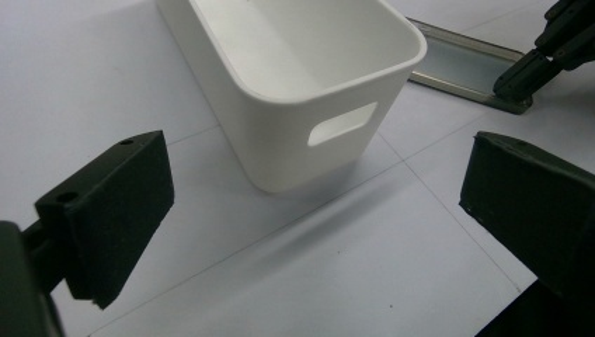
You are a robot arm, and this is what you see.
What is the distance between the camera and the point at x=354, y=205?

About 7.9 inches.

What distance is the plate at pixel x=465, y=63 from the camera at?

About 11.4 inches.

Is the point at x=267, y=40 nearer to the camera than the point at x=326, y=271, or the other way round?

The point at x=326, y=271.

